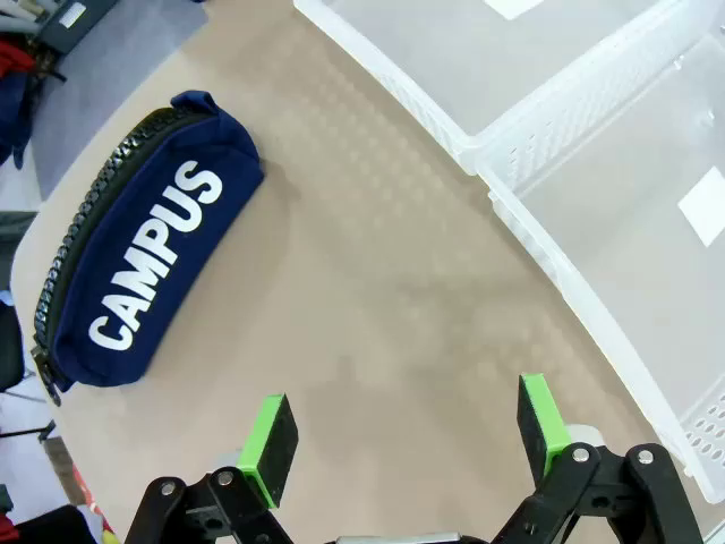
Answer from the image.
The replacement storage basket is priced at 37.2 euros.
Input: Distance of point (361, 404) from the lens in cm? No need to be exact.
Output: 25 centimeters
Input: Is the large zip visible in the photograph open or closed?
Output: The large zip appears to be closed.
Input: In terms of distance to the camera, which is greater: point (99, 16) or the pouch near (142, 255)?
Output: Point (99, 16)
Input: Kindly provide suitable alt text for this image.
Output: A navy pouch and white plastic baskets rest on a beige table in front of a two-fingered gripper.
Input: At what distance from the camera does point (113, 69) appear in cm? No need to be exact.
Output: 163 centimeters
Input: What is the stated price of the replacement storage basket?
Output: The stated price of the replacement storage basket is 37.2 euros.
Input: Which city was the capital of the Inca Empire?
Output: Cusco was the capital of the Inca Empire.
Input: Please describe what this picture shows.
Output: The picture shows a gripper with green-edged black fingers above a beige table, on which a navy zipped pouch marked "CAMPUS" lies near white plastic baskets.
